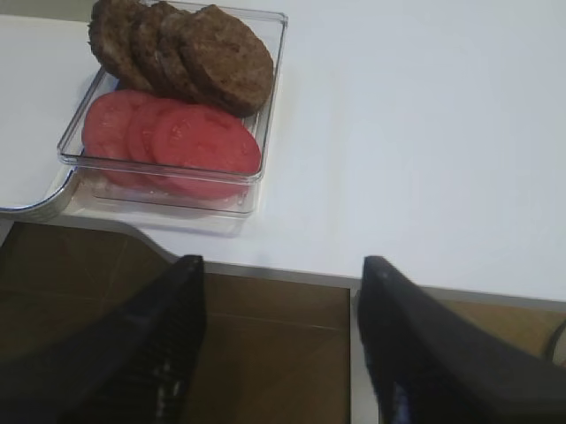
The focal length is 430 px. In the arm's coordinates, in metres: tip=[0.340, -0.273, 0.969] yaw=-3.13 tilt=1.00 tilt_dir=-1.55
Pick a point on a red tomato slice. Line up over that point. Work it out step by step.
Red tomato slice: at (195, 136)
Spot straight below the gripper: (283, 398)
Gap right in the picture ≈ -0.065 m
Gap up in the picture ≈ 0.169 m
Picture right, in the arm's axes = (cos(yaw), sin(yaw)) = (cos(-3.13), sin(-3.13)) = (-1.000, -0.012)
Picture up, in the arm's axes = (-sin(yaw), cos(yaw)) = (0.012, -1.000)
Move = gap right × picture right + gap up × picture up = -0.065 × (-1.000, -0.012) + 0.169 × (0.012, -1.000) = (0.067, -0.168) m
Goal = tip + move = (0.340, -0.273) + (0.067, -0.168) = (0.407, -0.441) m
Length of the move = √(0.067² + (-0.168)²) = 0.181 m
Lined up to begin with (within 0.02 m)? 0.181 ≥ 0.02, so no
